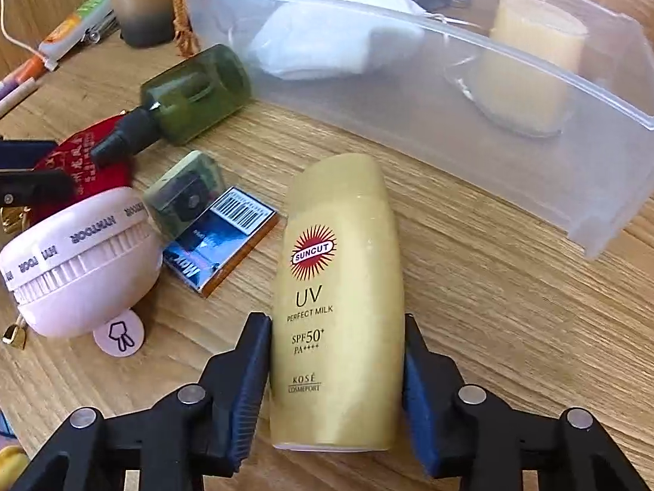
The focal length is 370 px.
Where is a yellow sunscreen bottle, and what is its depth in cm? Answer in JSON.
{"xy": [340, 302], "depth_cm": 10.0}
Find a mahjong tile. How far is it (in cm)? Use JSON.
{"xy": [182, 195], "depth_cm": 14.4}
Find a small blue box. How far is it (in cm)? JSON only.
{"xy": [220, 244], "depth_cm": 14.6}
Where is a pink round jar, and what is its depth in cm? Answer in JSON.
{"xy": [77, 267], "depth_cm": 9.4}
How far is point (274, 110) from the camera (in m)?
0.209
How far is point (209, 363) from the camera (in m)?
0.088
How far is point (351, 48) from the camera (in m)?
0.147
